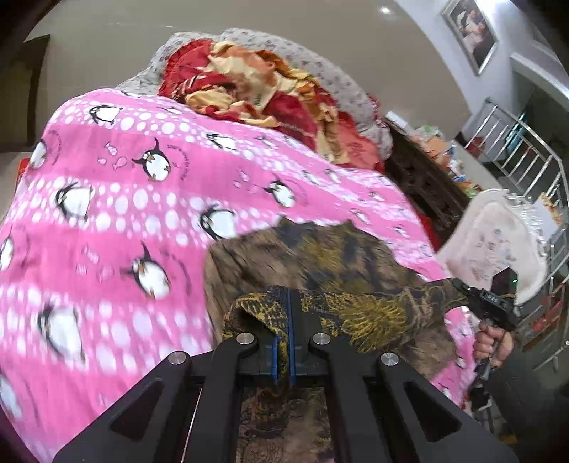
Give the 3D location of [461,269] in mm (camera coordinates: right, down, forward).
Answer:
(713, 126, 662)

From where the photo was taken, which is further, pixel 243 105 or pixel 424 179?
pixel 424 179

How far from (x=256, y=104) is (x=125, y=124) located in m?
0.515

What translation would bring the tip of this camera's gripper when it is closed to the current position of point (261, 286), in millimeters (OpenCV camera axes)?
(-25, 18, 105)

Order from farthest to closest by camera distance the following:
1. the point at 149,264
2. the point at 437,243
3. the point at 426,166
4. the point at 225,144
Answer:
the point at 426,166 > the point at 437,243 > the point at 225,144 > the point at 149,264

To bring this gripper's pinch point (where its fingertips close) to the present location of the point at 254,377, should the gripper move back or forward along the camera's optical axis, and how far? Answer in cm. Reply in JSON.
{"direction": "back", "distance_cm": 6.5}

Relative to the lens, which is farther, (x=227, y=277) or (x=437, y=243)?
(x=437, y=243)

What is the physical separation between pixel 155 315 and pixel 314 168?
42.1cm

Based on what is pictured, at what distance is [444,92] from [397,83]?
58.5 cm

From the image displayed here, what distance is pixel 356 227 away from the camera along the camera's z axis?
38.1cm

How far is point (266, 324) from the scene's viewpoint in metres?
0.090

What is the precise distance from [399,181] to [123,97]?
1.472m

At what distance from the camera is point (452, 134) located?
1.558 metres

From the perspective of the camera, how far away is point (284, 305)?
0.346 ft

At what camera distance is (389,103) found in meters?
1.247

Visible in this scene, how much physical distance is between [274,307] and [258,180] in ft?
0.797

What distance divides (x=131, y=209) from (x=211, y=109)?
0.266 metres

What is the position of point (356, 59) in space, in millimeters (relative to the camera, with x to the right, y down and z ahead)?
(434, -1081, 942)

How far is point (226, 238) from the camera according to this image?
0.256 metres

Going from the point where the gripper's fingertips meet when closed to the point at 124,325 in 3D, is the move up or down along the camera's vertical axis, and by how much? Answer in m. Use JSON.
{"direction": "down", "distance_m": 0.040}

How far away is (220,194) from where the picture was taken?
27.0 centimetres

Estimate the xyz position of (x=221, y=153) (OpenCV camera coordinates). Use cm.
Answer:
(-8.7, -11.5, 27.6)

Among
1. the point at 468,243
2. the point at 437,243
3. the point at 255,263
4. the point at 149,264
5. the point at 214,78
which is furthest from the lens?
the point at 437,243

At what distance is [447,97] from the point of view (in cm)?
119.9

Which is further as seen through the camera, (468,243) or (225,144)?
(468,243)

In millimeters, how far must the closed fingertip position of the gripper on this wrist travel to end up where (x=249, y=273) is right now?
110

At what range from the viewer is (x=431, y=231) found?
2.615 ft
